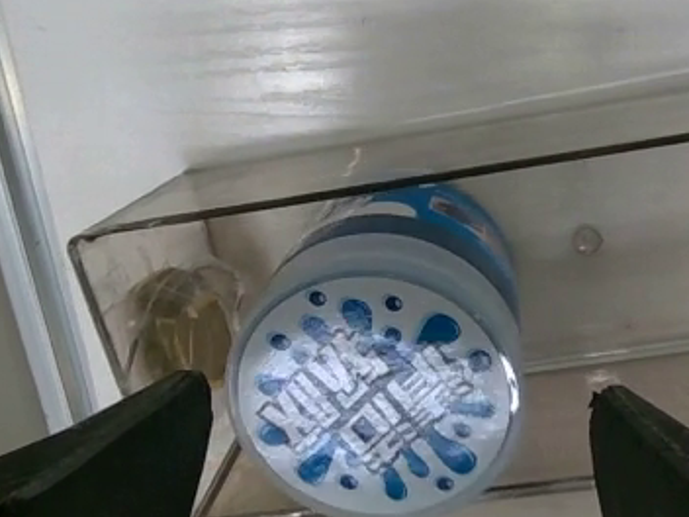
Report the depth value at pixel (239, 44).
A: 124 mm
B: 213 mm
B
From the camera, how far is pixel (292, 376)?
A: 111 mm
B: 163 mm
B
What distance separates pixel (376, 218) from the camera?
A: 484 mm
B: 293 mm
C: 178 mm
C
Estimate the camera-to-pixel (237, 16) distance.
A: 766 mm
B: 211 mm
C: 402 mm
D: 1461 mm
B
